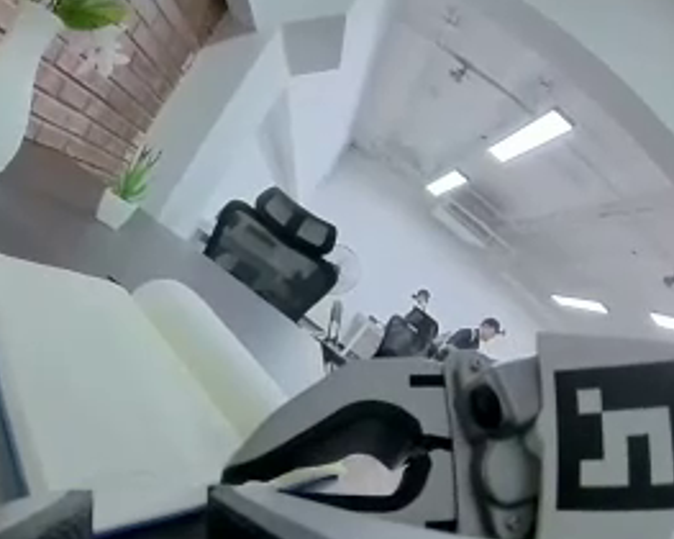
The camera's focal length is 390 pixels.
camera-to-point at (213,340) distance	0.30 m
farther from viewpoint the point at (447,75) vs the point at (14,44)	The point at (447,75)
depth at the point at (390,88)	4.49 m
